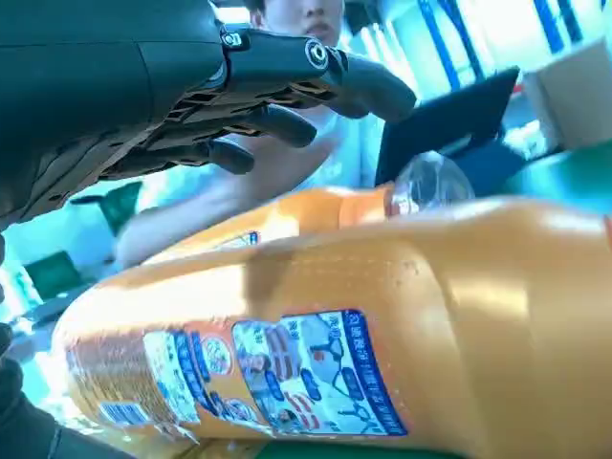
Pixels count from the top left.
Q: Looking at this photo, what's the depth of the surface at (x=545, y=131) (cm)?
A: 51.8
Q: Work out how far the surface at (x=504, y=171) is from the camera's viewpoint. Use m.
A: 0.505
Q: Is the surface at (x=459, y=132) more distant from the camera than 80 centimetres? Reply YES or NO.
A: NO
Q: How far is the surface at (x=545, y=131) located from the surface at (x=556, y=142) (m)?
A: 0.018
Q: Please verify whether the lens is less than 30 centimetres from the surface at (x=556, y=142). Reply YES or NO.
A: NO
